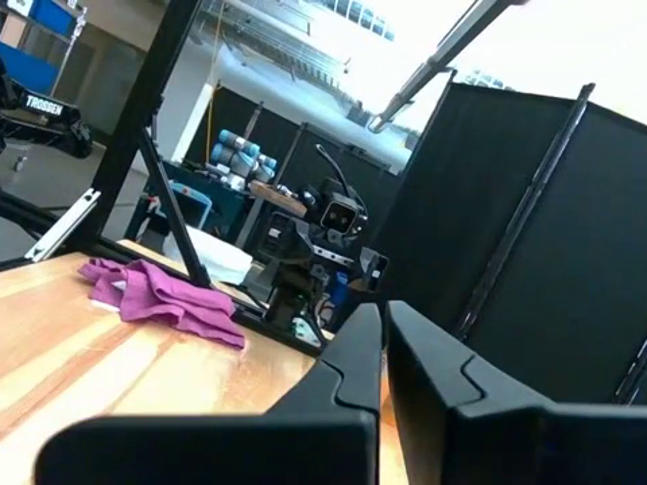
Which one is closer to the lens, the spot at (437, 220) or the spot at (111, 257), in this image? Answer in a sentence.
Comparing how far the spot at (437, 220) and the spot at (111, 257) are from the camera, the nearer is the spot at (111, 257).

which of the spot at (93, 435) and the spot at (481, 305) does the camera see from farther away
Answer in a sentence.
Of the pair the spot at (93, 435) and the spot at (481, 305), the one farther out is the spot at (481, 305).

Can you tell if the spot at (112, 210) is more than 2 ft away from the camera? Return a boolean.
true

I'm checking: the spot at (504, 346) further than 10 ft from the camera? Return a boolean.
false

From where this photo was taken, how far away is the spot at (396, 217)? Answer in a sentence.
The spot at (396, 217) has a depth from the camera of 5.6 ft.

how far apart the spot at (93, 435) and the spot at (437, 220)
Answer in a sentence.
The straight-line distance between the spot at (93, 435) and the spot at (437, 220) is 5.3 ft.

